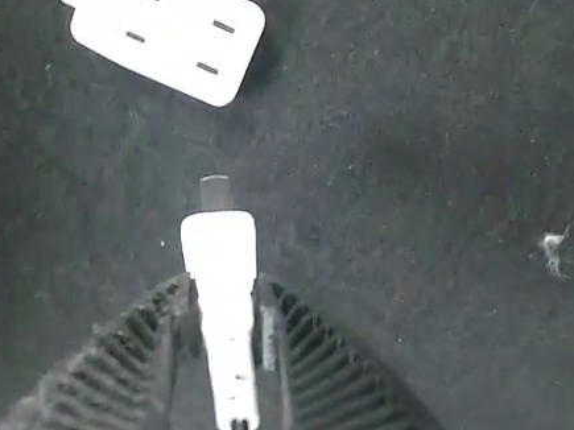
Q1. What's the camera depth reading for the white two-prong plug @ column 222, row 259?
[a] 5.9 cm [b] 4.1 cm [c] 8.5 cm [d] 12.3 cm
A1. d

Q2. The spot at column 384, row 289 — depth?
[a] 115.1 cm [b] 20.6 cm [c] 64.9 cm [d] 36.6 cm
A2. b

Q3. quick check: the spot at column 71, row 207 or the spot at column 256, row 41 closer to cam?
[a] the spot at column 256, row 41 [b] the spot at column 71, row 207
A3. a

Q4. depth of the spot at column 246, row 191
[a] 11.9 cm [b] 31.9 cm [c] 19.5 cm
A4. c

